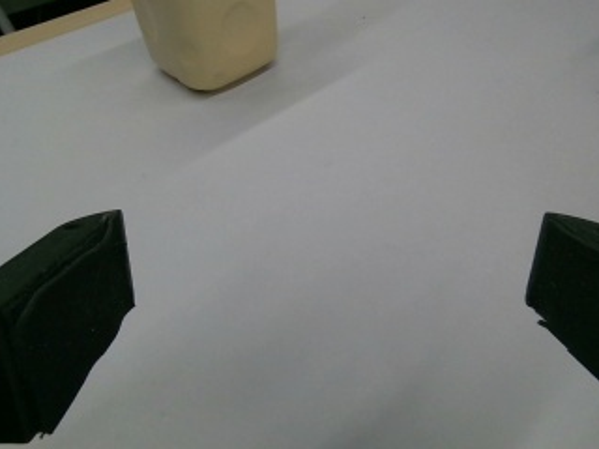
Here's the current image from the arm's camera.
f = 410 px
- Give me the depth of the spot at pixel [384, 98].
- Around 283 mm.
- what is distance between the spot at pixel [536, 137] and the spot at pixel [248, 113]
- Around 186 mm.
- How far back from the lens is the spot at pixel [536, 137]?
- Around 251 mm.
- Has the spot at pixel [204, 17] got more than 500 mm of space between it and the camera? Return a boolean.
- False
